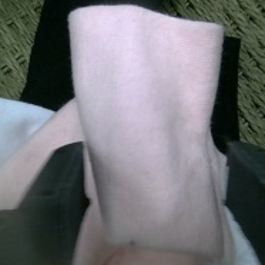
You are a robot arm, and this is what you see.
Q1. Range to the pink cloth at pixel x=148, y=104? Use centimeters. Roughly is fine. Number only.
A1. 9

Q2. Range to the spot at x=41, y=2? Use centimeters. Roughly is fine. Number only.
A2. 19

Q3. What is the depth value of the spot at x=191, y=0? Use centimeters. Roughly is fine. Number only.
A3. 19

Q4. Distance of the spot at x=240, y=214 from the lens? Use centimeters. Roughly is fine. Number only.
A4. 9

Q5. How much distance separates the camera from the spot at x=96, y=26? Use centimeters. Roughly is fine. Number only.
A5. 9

Q6. Could you estimate how far the spot at x=234, y=14 is from the camera? Use centimeters. Roughly is fine. Number only.
A6. 19

